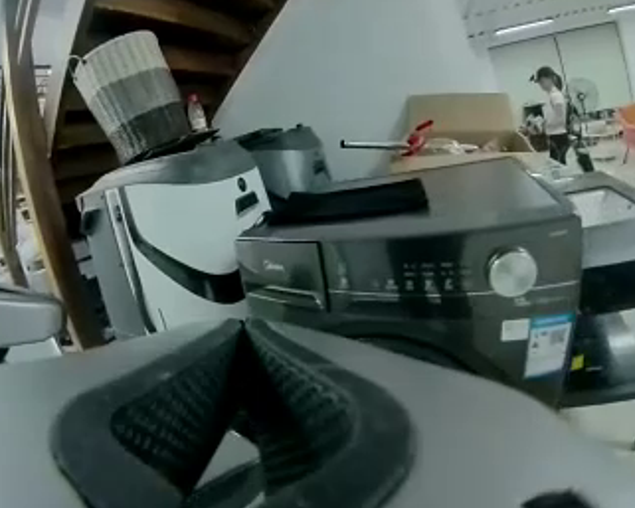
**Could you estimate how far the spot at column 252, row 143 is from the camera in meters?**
1.428 meters

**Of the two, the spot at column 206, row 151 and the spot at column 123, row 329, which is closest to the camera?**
the spot at column 206, row 151

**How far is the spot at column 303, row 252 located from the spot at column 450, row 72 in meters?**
1.613 meters

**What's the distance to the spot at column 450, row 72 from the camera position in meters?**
1.494 meters

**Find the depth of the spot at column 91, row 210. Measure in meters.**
0.897 meters

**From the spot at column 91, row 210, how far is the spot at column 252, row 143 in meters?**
0.849 meters

